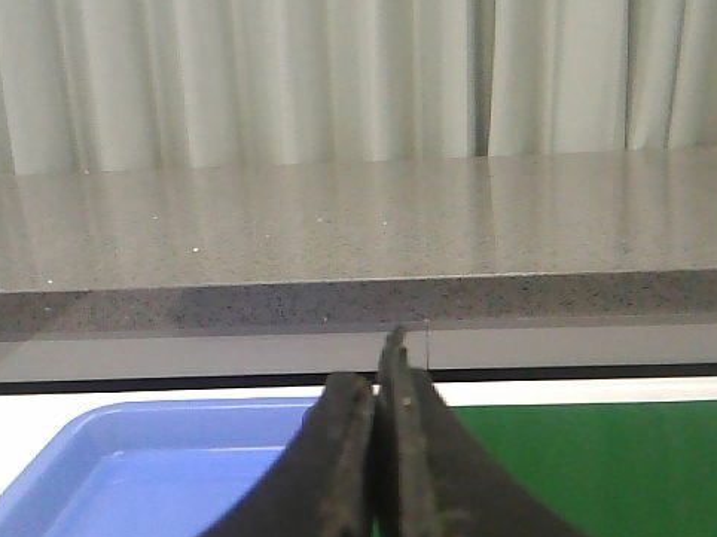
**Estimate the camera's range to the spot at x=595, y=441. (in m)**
About 0.407 metres.

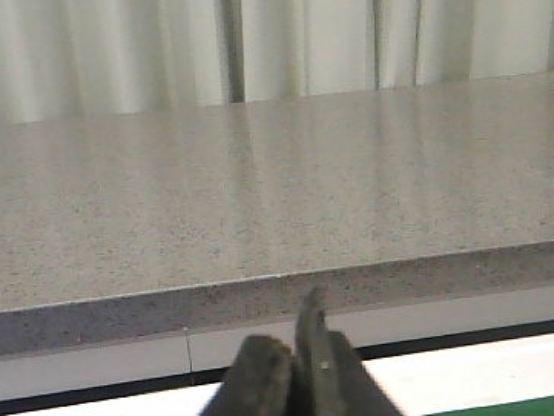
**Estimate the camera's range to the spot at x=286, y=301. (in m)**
About 0.625 metres.

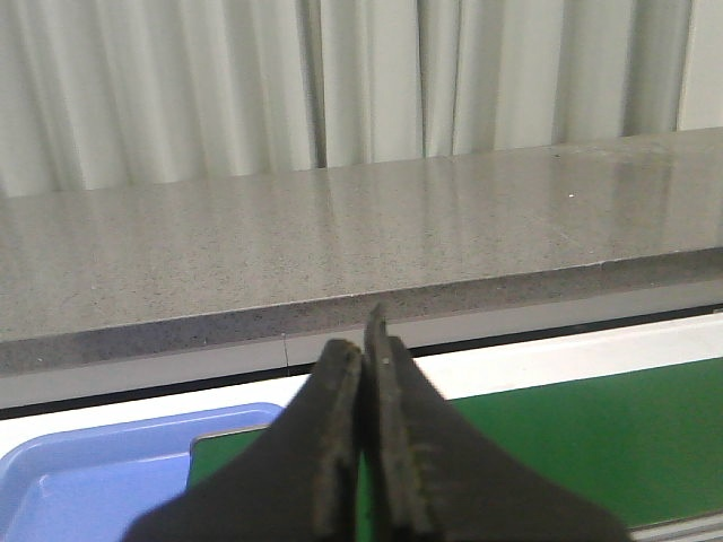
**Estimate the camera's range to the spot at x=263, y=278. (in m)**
About 0.674 metres.

